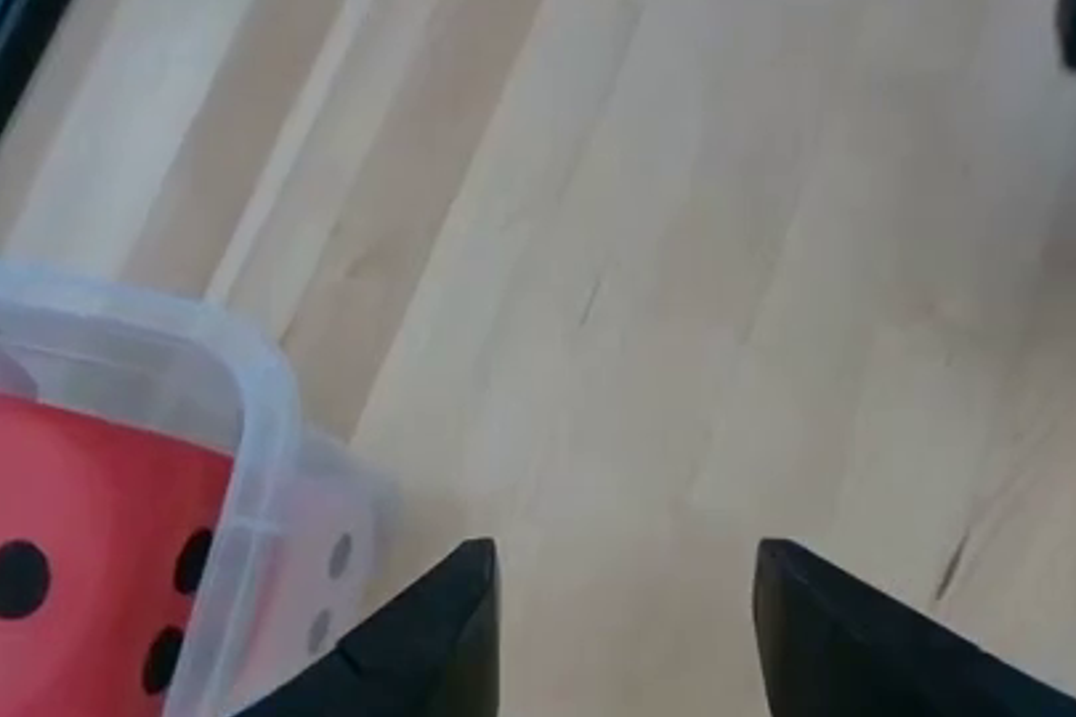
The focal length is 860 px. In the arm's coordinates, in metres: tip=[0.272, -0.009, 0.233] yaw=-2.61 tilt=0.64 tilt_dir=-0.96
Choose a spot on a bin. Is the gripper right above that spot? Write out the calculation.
Bin: at (256, 407)
Spot straight below the gripper: (607, 648)
Error right in the picture ≈ -0.083 m
Error up in the picture ≈ 0.051 m
Picture right, in the arm's axes = (cos(yaw), sin(yaw)) = (cos(-2.61), sin(-2.61)) = (-0.862, -0.507)
Picture up, in the arm's axes = (-sin(yaw), cos(yaw)) = (0.507, -0.862)
Move = error right · picture right + error up · picture up = -0.083 · (-0.862, -0.507) + 0.051 · (0.507, -0.862) = (0.097, -0.002) m
Goal = tip + move = (0.272, -0.009) + (0.097, -0.002) = (0.369, -0.011) m
Distance to move = √(0.097² + (-0.002)²) = 0.097 m
Lined up (within 0.02 m)? 0.097 ≥ 0.02, so no
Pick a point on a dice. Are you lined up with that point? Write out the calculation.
Dice: at (3, 566)
Spot straight below the gripper: (607, 648)
Error right in the picture ≈ -0.137 m
Error up in the picture ≈ 0.013 m
Picture right, in the arm's axes = (cos(yaw), sin(yaw)) = (cos(-2.61), sin(-2.61)) = (-0.862, -0.507)
Picture up, in the arm's axes = (-sin(yaw), cos(yaw)) = (0.507, -0.862)
Move = error right · picture right + error up · picture up = -0.137 · (-0.862, -0.507) + 0.013 · (0.507, -0.862) = (0.125, 0.058) m
Goal = tip + move = (0.272, -0.009) + (0.125, 0.058) = (0.397, 0.049) m
Distance to move = √(0.125² + 0.058²) = 0.138 m
Lined up (within 0.02 m)? 0.138 ≥ 0.02, so no
